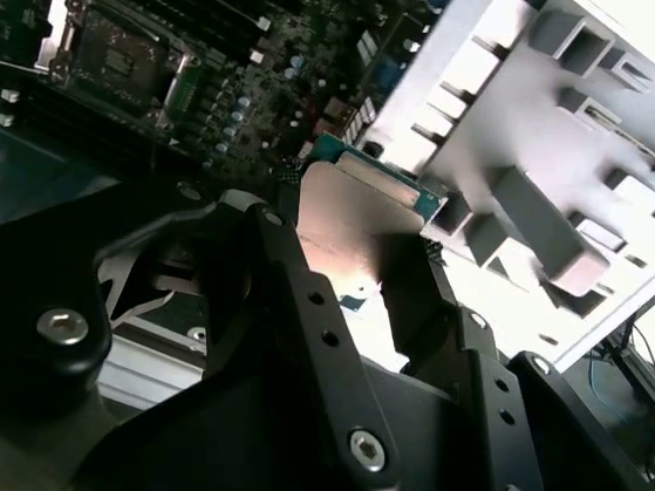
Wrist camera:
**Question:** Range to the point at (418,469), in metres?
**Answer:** 0.071 m

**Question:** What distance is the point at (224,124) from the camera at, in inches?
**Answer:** 14.2 in

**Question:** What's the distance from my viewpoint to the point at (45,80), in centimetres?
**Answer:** 34.2 cm

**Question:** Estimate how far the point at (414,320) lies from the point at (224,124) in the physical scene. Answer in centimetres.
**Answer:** 27.6 cm

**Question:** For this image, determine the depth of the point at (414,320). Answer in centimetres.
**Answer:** 13.3 cm

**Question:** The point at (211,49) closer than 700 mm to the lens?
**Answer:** yes

